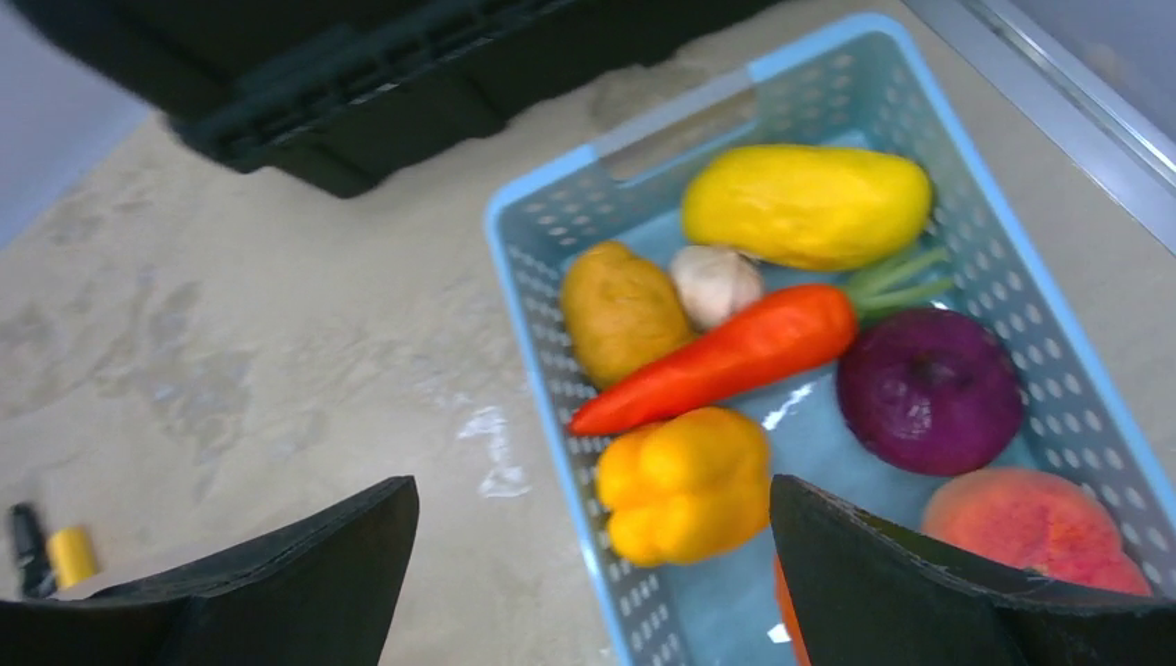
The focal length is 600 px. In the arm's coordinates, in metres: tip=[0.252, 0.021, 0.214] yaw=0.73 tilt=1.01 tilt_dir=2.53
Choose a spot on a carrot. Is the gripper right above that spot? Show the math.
Carrot: at (793, 332)
Spot straight below the gripper: (682, 486)
Gap right in the picture ≈ 0.049 m
Gap up in the picture ≈ 0.069 m
Picture right, in the arm's axes = (cos(yaw), sin(yaw)) = (cos(0.73), sin(0.73)) = (0.745, 0.667)
Picture up, in the arm's axes = (-sin(yaw), cos(yaw)) = (-0.667, 0.745)
Move = gap right × picture right + gap up × picture up = 0.049 × (0.745, 0.667) + 0.069 × (-0.667, 0.745) = (-0.010, 0.084) m
Goal = tip + move = (0.252, 0.021) + (-0.010, 0.084) = (0.242, 0.105) m
Distance to move = √((-0.010)² + 0.084²) = 0.085 m
Lined up (within 0.02 m)? 0.085 ≥ 0.02, so no
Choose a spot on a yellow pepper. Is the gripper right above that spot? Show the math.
Yellow pepper: at (684, 475)
Spot straight below the gripper: (682, 486)
Gap right in the picture ≈ 0.001 m
Gap up in the picture ≈ 0.004 m
Picture right, in the arm's axes = (cos(yaw), sin(yaw)) = (cos(0.73), sin(0.73)) = (0.745, 0.667)
Picture up, in the arm's axes = (-sin(yaw), cos(yaw)) = (-0.667, 0.745)
Move = gap right × picture right + gap up × picture up = 0.001 × (0.745, 0.667) + 0.004 × (-0.667, 0.745) = (-0.002, 0.004) m
Goal = tip + move = (0.252, 0.021) + (-0.002, 0.004) = (0.250, 0.025) m
Distance to move = √((-0.002)² + 0.004²) = 0.004 m
Lined up (within 0.02 m)? 0.004 < 0.02, so yes
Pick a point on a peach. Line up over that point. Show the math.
Peach: at (1010, 514)
Spot straight below the gripper: (682, 486)
Gap right in the picture ≈ 0.123 m
Gap up in the picture ≈ -0.012 m
Picture right, in the arm's axes = (cos(yaw), sin(yaw)) = (cos(0.73), sin(0.73)) = (0.745, 0.667)
Picture up, in the arm's axes = (-sin(yaw), cos(yaw)) = (-0.667, 0.745)
Move = gap right × picture right + gap up × picture up = 0.123 × (0.745, 0.667) + (-0.012) × (-0.667, 0.745) = (0.100, 0.073) m
Goal = tip + move = (0.252, 0.021) + (0.100, 0.073) = (0.352, 0.094) m
Distance to move = √(0.100² + 0.073²) = 0.124 m
Lined up before the move (within 0.02 m)? 0.124 ≥ 0.02, so no
